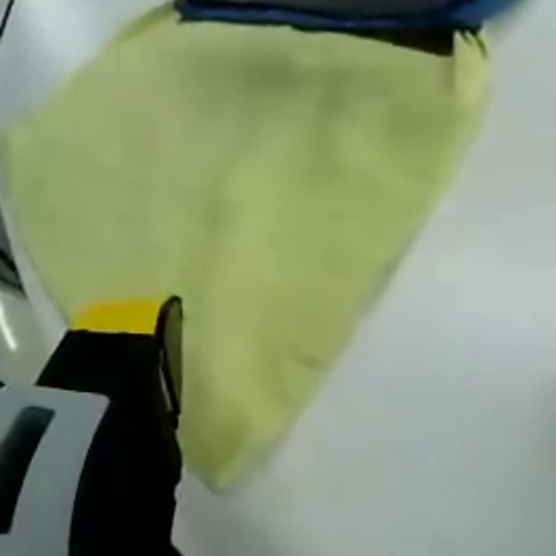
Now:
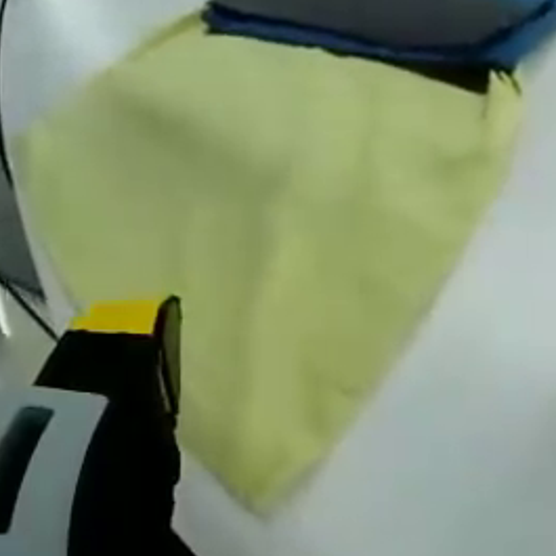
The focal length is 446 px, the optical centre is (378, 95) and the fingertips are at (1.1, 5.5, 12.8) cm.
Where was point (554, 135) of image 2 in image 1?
[523, 93]
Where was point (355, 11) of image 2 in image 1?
out of view
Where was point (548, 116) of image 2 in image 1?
[517, 78]
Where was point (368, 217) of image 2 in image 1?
[332, 186]
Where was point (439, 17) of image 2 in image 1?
out of view
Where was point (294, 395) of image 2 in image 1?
[255, 369]
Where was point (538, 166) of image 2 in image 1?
[506, 125]
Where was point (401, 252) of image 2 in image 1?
[365, 219]
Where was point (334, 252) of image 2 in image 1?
[297, 223]
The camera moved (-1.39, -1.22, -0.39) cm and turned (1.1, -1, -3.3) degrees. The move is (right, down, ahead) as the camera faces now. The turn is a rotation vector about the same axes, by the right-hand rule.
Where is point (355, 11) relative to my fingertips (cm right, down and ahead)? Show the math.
Same point in image 1: out of view, so can't triangulate
Estimated depth ~ 33.6 cm
Right of the camera = (x - centre x) * depth / focal length = (355 - 378) * 33.6 / 446 = -1.7 cm
Down from the camera = (y - centre y) * depth / focal length = (11 - 95) * 33.6 / 446 = -6.3 cm
From the fingertips = (right, down, depth) - fingertips = (-1.7, -6.3, 33.6) - (1.1, 5.5, 12.8) = (-2.8, -11.8, 20.8) cm
Is that point where the fingertips would close? no
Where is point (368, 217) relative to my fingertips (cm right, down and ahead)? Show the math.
Same point in image 1: (332, 186)
Lens distortion: small
Without the rotation = (332, 186) rotated by (-1.1, 1, 3.3) degrees = (334, 192)
Shift in x = 334 - 368 = -34 px
Pixels from centre = 334 - 378 = -44 px
Depth = (focal length * move right - pixels from centre * move ahead) / shift = (446 * (-1.39) - (-44) * (-0.39)) / (-34) = (-619.94 - 17.16) / (-34) = -637.1 / (-34) = 18.7 cm
Right of the camera = (x - centre x) * depth / focal length = (368 - 378) * 18.7 / 446 = -0.4 cm
Down from the camera = (y - centre y) * depth / focal length = (217 - 95) * 18.7 / 446 = 5.1 cm
From the fingertips = (right, down, depth) - fingertips = (-0.4, 5.1, 18.7) - (1.1, 5.5, 12.8) = (-1.5, -0.4, 5.9) cm
Is that point where the fingertips would close? no
